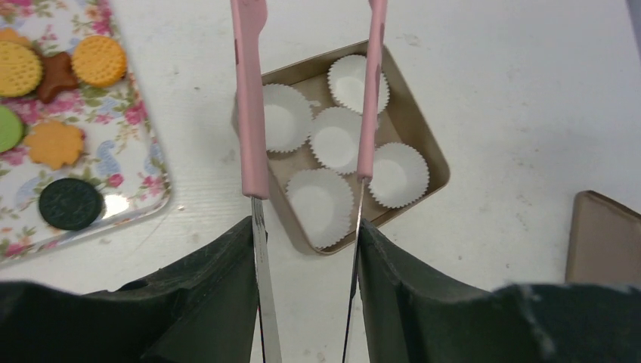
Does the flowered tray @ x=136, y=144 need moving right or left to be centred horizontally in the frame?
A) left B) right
B)
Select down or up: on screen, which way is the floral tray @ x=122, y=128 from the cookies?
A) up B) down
B)
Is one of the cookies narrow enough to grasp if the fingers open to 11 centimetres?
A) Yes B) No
A)
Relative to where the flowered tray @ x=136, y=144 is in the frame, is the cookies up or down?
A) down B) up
B)
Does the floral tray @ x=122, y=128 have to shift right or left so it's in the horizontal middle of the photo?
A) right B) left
A)
